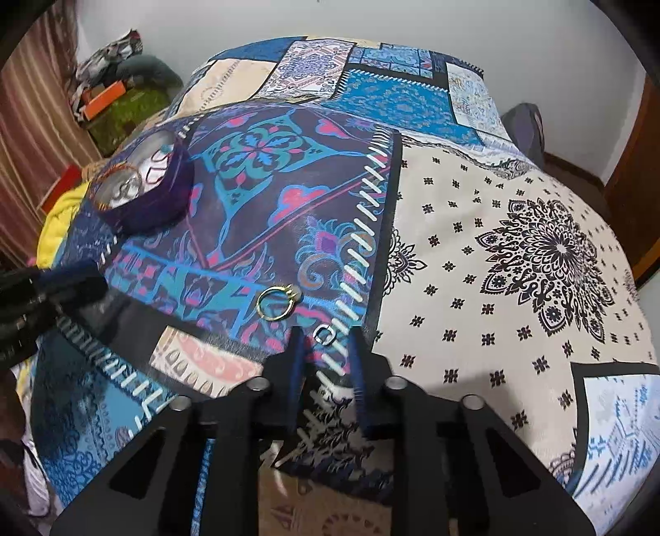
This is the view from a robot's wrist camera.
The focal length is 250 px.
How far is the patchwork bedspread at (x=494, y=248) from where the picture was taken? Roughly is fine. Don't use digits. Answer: Twelve centimetres
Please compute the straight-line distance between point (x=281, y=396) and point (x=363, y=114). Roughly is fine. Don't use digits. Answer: Thirty-eight centimetres
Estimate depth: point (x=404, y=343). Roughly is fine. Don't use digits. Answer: Eleven centimetres
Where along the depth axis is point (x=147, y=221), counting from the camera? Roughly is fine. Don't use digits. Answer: Sixteen centimetres
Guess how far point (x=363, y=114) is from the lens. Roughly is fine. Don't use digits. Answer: Thirty-two centimetres
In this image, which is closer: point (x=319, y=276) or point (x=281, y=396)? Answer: Point (x=281, y=396)
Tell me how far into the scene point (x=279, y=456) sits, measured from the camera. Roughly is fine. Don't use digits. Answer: Nine centimetres
